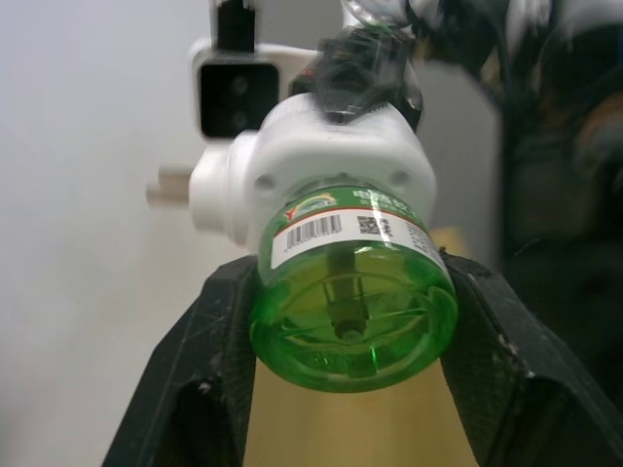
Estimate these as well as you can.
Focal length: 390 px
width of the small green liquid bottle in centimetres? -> 3.6 centimetres
